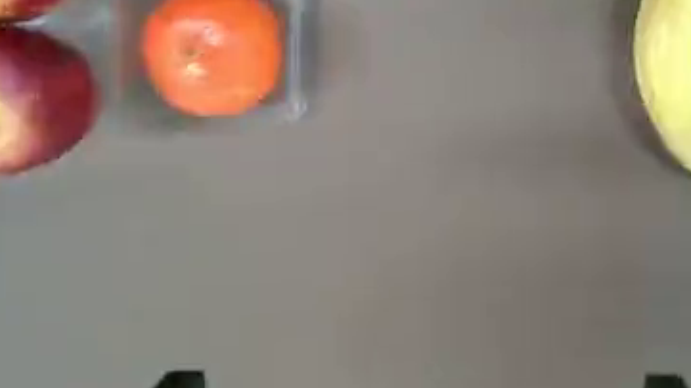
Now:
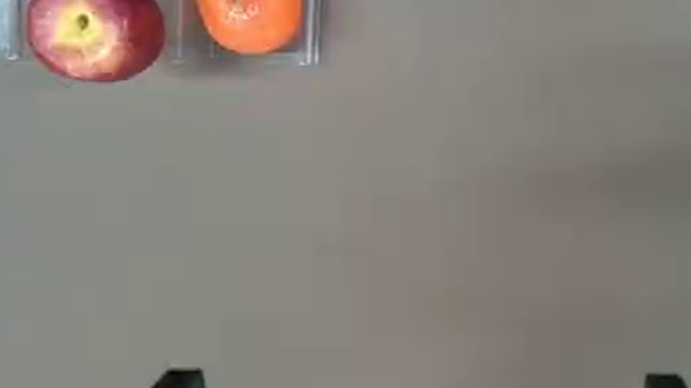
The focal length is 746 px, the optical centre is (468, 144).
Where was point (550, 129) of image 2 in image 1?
[600, 198]
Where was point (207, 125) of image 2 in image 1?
[169, 194]
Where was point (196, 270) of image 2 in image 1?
[162, 366]
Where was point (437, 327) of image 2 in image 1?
out of view
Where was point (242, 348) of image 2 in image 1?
out of view
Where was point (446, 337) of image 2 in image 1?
out of view
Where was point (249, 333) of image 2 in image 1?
out of view
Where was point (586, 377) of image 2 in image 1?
out of view
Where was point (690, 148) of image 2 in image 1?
out of view
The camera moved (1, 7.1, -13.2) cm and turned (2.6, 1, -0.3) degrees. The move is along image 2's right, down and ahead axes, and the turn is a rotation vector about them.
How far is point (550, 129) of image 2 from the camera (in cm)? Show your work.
Match in image 1: (600, 198)
Lens distortion: small
Without the rotation = (600, 198) rotated by (-2.6, -1, 0.3) degrees = (587, 233)
Shift in y = 233 - 129 = 104 px
Pixels from centre = 233 - 144 = 89 px
Depth = (focal length · move down - pixels from centre · move ahead) / shift = (746 · 7.1 - 89 · (-13.2)) / 104 = (5296.6 - (-1174.8)) / 104 = 6471.4 / 104 = 62.2 cm
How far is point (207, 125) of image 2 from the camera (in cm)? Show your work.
Match in image 1: (169, 194)
Lens distortion: small
Without the rotation = (169, 194) rotated by (-2.6, -1, 0.3) degrees = (152, 227)
Shift in y = 227 - 125 = 102 px
Pixels from centre = 227 - 144 = 83 px
Depth = (focal length · move down - pixels from centre · move ahead) / shift = (746 · 7.1 - 83 · (-13.2)) / 102 = (5296.6 - (-1095.6)) / 102 = 6392.2 / 102 = 62.7 cm
